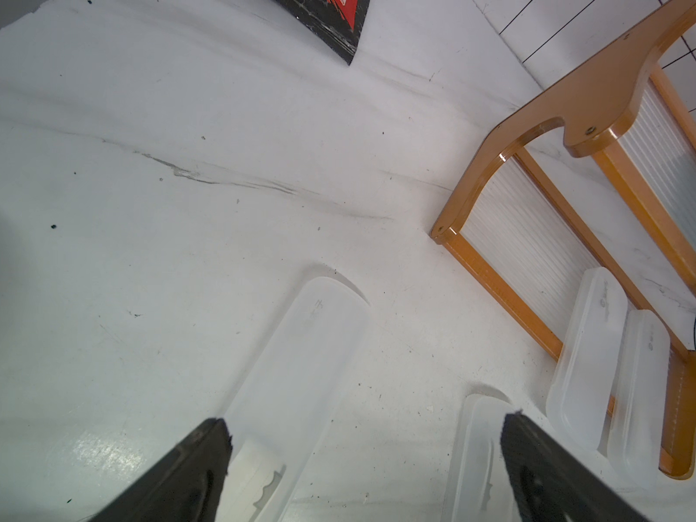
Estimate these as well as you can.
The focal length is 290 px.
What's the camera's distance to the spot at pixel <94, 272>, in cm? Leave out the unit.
20.5
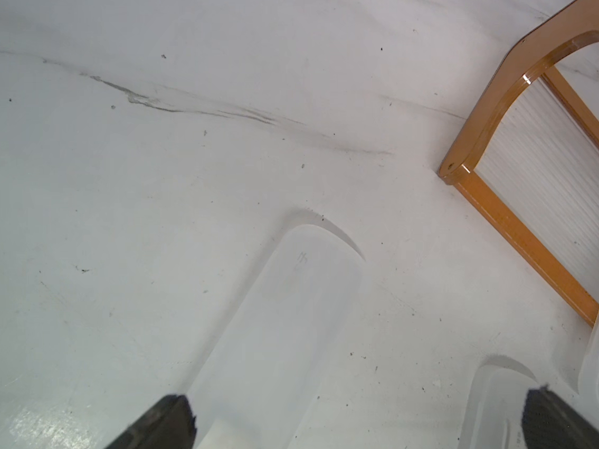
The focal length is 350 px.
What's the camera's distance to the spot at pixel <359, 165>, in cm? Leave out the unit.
28.7
